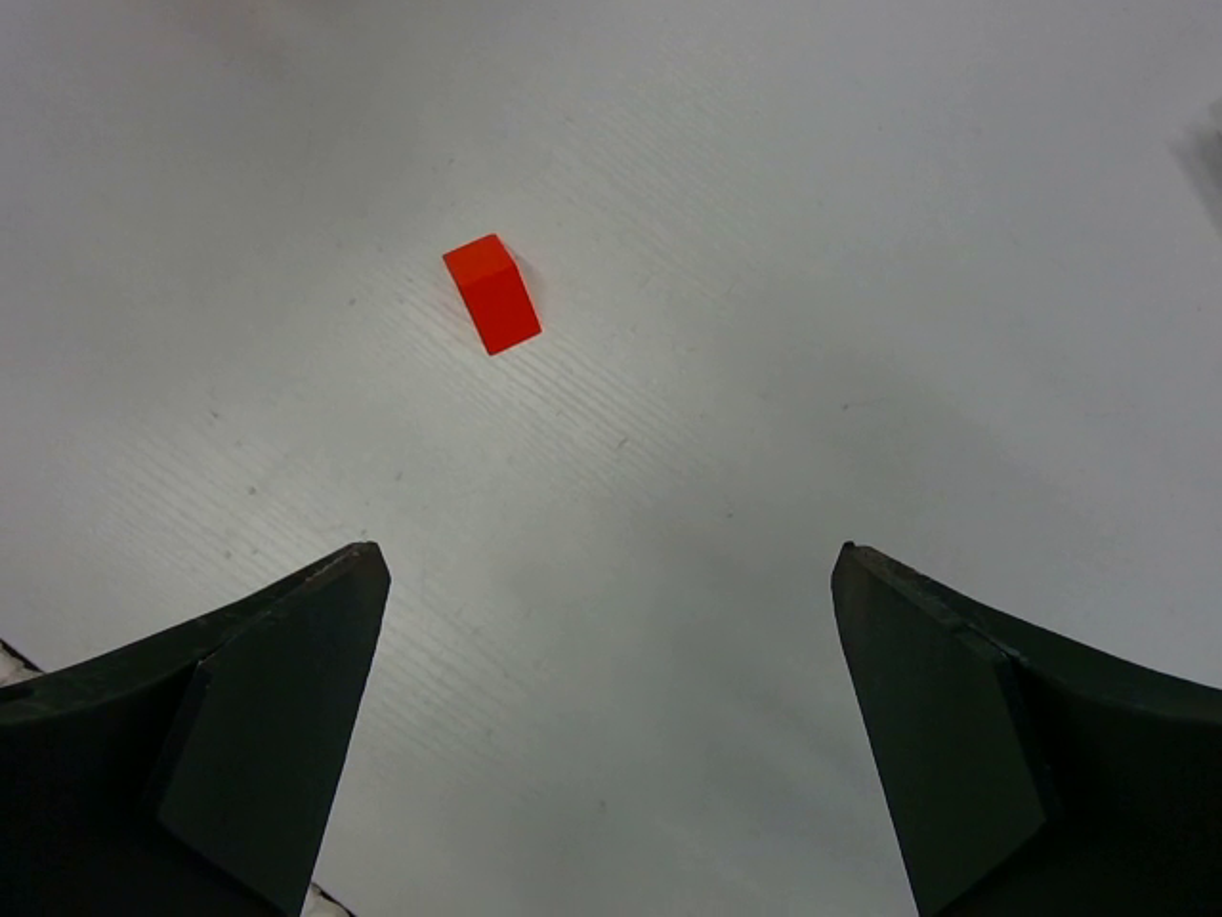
> How big is the red block along its longest side?
A. 2.2 cm
B. 4.7 cm
C. 3.2 cm
D. 1.5 cm
B.
> How far does the camera sit from the red block?
A. 29.6 cm
B. 52.1 cm
A.
> How wide is the red block, so I know how far to open the claw?
A. 4.9 cm
B. 2.4 cm
C. 9.7 cm
B.
